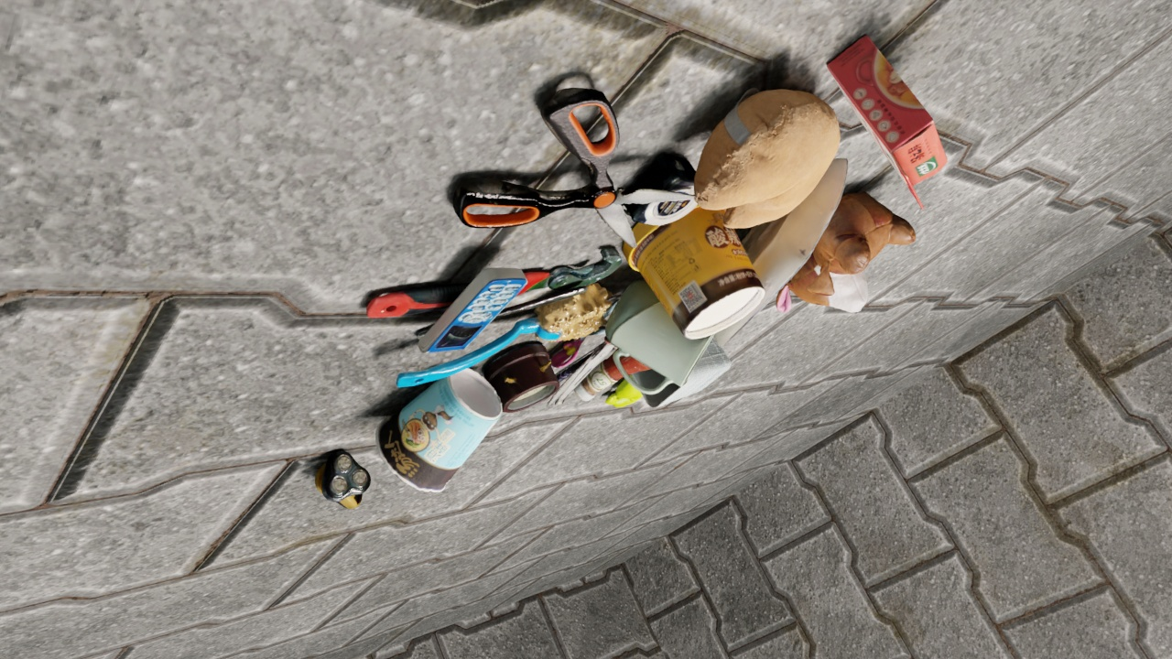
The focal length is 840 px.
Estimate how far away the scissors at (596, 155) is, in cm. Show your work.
Edges: (464, 224), (606, 97)
Actual size parallel to the image plane: about 15.6 cm
Apparent size = sqrt((606 - 464)^2 + (224 - 97)^2) = 191 px
Depth = focal length * actual size / apparent size = 840 * 15.6 / 191 = 68.6 cm
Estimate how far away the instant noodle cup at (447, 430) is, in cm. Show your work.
Edges: (396, 474), (488, 382)
Actual size parallel to the image plane: about 15.0 cm
Apparent size = sqrt((488 - 396)^2 + (474 - 382)^2) = 130 px
Depth = focal length * actual size / apparent size = 840 * 15.0 / 130 = 96.9 cm
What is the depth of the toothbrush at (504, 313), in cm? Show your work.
Edges: (415, 336), (584, 290)
Actual size parallel to the image plane: about 17.8 cm
Apparent size = sqrt((584 - 415)^2 + (336 - 290)^2) = 175 px
Depth = focal length * actual size / apparent size = 840 * 17.8 / 175 = 85.4 cm
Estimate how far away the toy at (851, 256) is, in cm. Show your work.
Edges: (861, 192), (785, 310)
Actual size parallel to the image plane: about 18.0 cm
Apparent size = sqrt((861 - 785)^2 + (310 - 192)^2) = 140 px
Depth = focal length * actual size / apparent size = 840 * 18.0 / 140 = 108.0 cm
